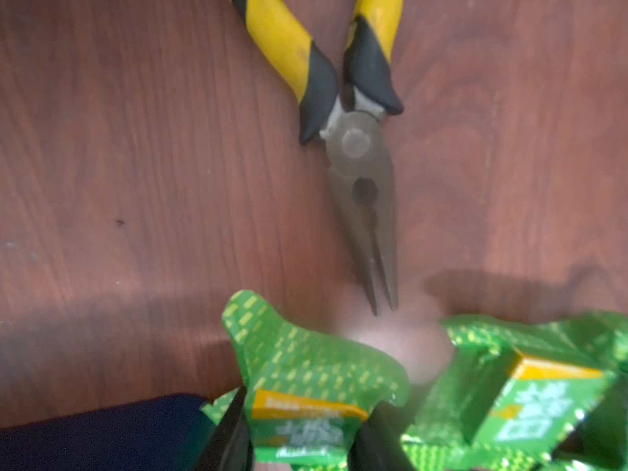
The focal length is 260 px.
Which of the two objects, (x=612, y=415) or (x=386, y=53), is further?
(x=612, y=415)

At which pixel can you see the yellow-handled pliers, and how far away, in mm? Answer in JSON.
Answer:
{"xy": [363, 195], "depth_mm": 95}

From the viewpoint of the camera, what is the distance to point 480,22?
3.70 inches

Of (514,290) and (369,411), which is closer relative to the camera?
(369,411)

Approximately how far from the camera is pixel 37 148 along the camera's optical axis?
0.100 metres

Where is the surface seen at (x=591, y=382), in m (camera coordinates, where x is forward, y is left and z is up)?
(0.094, -0.096, -0.048)

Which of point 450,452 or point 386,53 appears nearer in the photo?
point 386,53

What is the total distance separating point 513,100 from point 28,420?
0.824ft

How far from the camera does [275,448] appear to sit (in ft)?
0.239

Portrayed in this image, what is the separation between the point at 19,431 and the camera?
0.388 ft

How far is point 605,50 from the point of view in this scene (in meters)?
0.096

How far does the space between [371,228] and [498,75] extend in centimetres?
6.7

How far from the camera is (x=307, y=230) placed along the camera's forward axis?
0.350 ft

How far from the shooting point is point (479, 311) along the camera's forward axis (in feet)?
0.373

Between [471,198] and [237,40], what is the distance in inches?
4.04

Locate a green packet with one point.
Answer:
(298, 358)

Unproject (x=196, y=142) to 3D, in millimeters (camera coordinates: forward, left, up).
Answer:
(100, 45, 33)

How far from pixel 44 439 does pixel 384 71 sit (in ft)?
0.649

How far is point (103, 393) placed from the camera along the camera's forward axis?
120 millimetres
